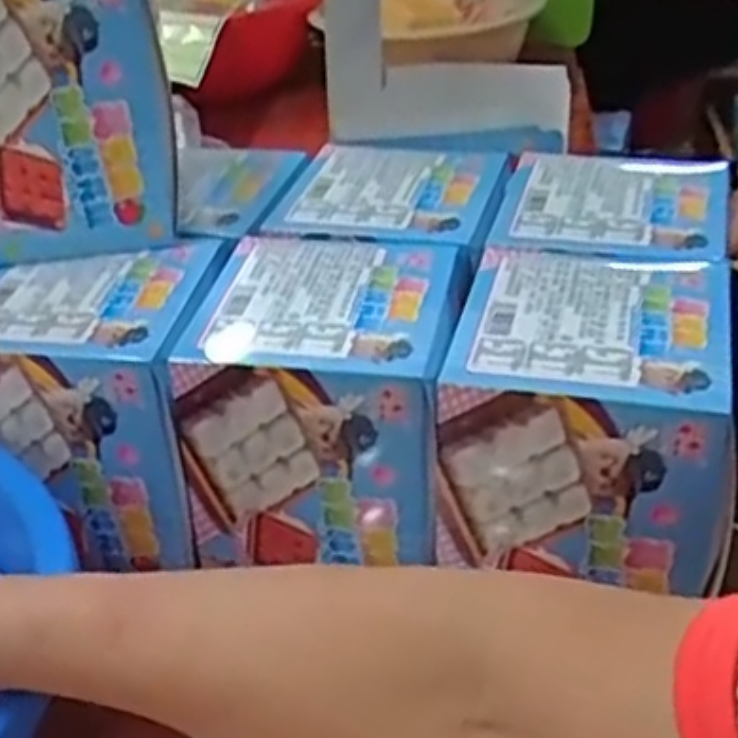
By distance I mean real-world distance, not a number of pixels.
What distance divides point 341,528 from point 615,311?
0.180m

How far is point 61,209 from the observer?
0.626 meters

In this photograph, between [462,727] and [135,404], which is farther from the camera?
[135,404]

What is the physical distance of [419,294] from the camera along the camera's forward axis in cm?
59.3

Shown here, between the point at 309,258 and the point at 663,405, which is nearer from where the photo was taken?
the point at 663,405

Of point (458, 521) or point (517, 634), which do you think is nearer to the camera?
point (517, 634)

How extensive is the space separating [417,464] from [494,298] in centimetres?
9.8

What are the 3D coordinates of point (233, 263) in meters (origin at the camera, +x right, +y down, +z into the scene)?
(-0.078, -0.060, 0.629)

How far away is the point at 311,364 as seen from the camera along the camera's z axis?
0.535 meters

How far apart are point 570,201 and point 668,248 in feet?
0.248

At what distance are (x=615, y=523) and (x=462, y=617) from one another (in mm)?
208

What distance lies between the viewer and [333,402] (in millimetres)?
539

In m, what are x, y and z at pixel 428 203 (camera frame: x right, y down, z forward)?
(0.036, -0.102, 0.689)

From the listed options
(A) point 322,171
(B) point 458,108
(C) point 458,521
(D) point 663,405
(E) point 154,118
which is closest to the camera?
(D) point 663,405

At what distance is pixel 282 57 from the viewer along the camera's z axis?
1.359 meters

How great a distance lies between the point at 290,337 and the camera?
0.553m

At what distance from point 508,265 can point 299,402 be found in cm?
14.7

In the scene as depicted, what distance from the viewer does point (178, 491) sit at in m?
0.591

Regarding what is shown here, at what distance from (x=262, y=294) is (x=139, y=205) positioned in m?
0.102

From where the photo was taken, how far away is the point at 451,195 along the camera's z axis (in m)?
0.698

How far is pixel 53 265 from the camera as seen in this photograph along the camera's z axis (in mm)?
634

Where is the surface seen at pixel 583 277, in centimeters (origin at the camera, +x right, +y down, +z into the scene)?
(11.3, -4.8, 59.4)

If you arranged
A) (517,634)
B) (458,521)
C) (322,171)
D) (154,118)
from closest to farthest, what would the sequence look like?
(517,634), (458,521), (154,118), (322,171)
